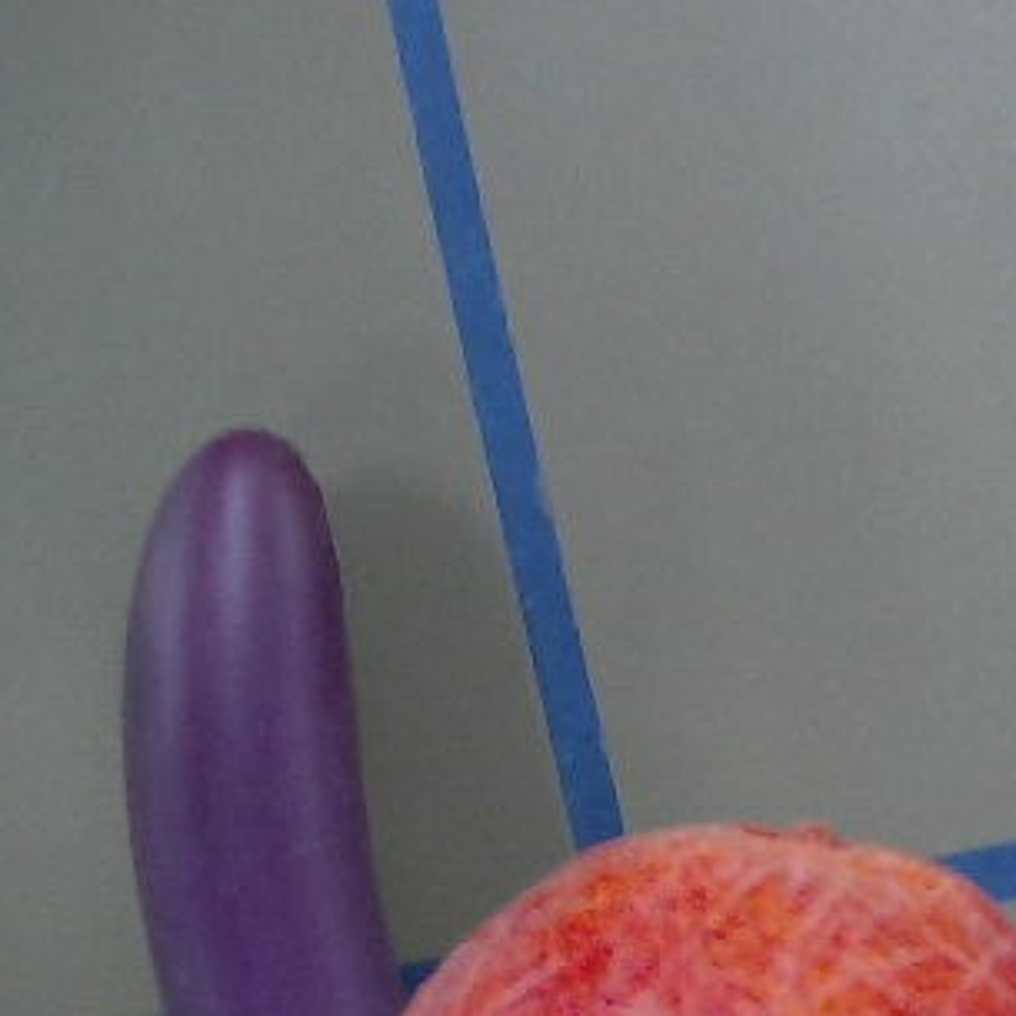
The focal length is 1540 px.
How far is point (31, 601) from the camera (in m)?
0.288
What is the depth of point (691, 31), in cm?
27.9
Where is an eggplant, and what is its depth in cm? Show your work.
Pixel: (278, 971)
Edges: (142, 888), (369, 854)
Span in pixels = √((369 - 142)² + (888 - 854)²) = 230 px
True span ≈ 3.6 cm
Depth = focal length · true span / span in pixels = 1540 · 3.6 / 230 = 24.1 cm
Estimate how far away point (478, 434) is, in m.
0.279
